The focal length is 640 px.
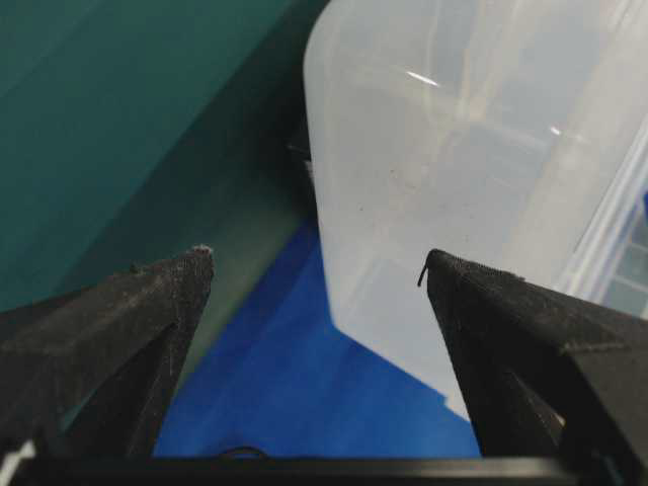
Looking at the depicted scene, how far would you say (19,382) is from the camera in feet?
0.293

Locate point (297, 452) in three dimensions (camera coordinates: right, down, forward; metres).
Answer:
(-0.008, 0.112, 0.339)

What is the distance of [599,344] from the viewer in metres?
0.095

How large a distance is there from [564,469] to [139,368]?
3.34 inches

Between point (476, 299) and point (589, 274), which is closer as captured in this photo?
point (476, 299)

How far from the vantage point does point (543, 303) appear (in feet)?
0.378

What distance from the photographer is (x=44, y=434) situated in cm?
8.9

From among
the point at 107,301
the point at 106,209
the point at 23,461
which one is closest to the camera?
the point at 23,461

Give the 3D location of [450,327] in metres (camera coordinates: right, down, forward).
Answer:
(0.032, 0.020, 0.148)

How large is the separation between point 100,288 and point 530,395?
88 mm

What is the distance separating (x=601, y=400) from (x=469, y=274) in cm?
5.2

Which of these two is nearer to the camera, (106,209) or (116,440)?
(116,440)

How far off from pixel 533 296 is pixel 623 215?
0.294m

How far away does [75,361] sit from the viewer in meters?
0.093

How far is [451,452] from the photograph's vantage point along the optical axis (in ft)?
1.067

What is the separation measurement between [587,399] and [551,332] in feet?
0.048

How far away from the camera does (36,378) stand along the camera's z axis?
8.9cm

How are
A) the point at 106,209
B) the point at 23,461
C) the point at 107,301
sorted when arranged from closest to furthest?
the point at 23,461, the point at 107,301, the point at 106,209

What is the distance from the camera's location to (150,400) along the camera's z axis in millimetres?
130

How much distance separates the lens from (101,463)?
9.1 centimetres

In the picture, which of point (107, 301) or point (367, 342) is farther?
point (367, 342)

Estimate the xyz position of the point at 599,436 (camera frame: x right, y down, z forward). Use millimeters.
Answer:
(39, 27, 87)
